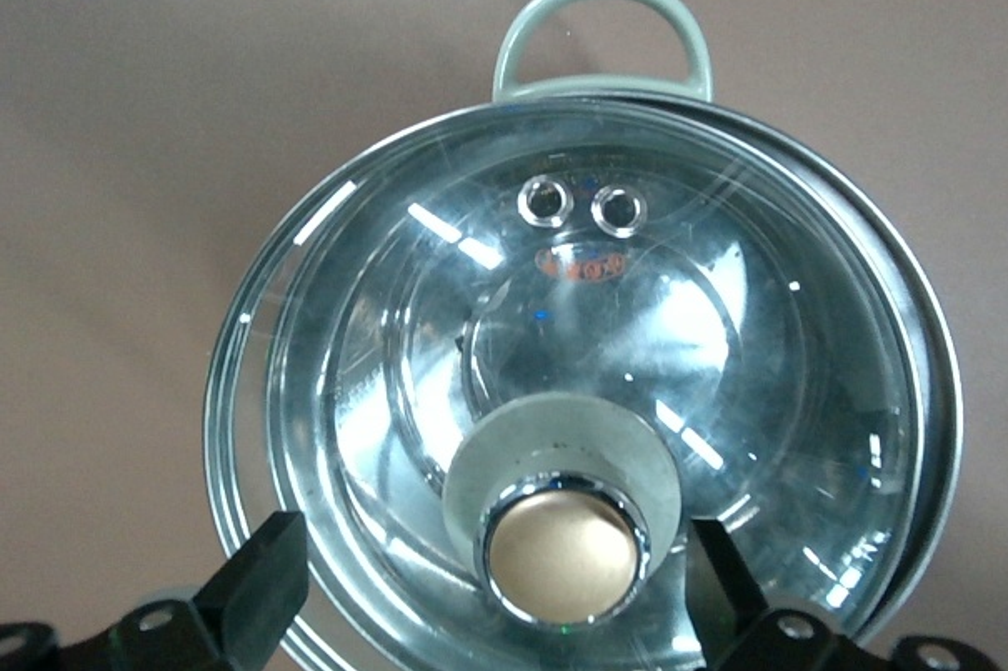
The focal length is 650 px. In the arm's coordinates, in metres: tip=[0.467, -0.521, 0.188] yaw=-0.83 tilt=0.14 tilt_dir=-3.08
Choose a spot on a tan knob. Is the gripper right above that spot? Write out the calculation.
Tan knob: pixel (563, 551)
Where the gripper would land: (497, 552)
Gap right in the image ≈ 0.018 m
Gap up in the image ≈ 0.003 m
Image right, in the arm's axes = (cos(yaw), sin(yaw)) = (cos(-0.83), sin(-0.83)) = (0.675, -0.738)
Image up, in the arm's axes = (-sin(yaw), cos(yaw)) = (0.738, 0.675)
Move = gap right × image right + gap up × image up = 0.018 × (0.675, -0.738) + 0.003 × (0.738, 0.675) = (0.014, -0.011) m
Target = tip + move = (0.467, -0.521) + (0.014, -0.011) = (0.481, -0.532) m
Length of the move = √(0.014² + (-0.011)²) = 0.018 m
Lined up (within 0.02 m)? 0.018 < 0.02, so yes
